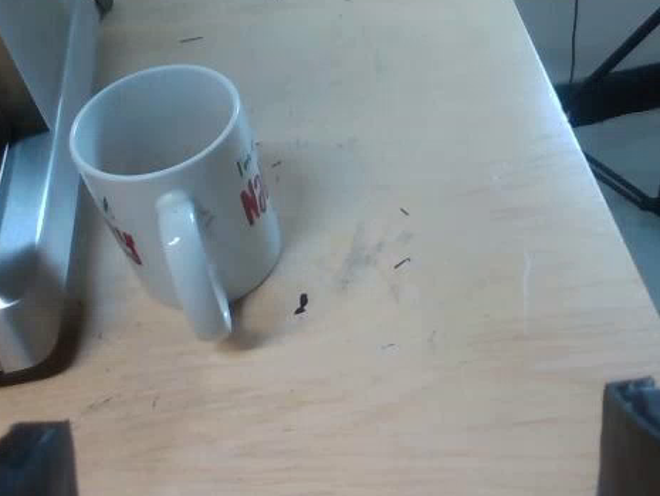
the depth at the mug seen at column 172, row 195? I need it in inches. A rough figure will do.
About 15 in from the camera.

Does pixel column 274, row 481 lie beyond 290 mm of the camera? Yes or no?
Yes

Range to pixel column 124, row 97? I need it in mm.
I'd estimate 429 mm.

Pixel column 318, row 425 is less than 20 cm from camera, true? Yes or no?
No

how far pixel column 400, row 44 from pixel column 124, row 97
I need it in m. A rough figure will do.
That's roughly 0.21 m.

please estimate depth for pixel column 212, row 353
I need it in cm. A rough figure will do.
Estimated at 42 cm.

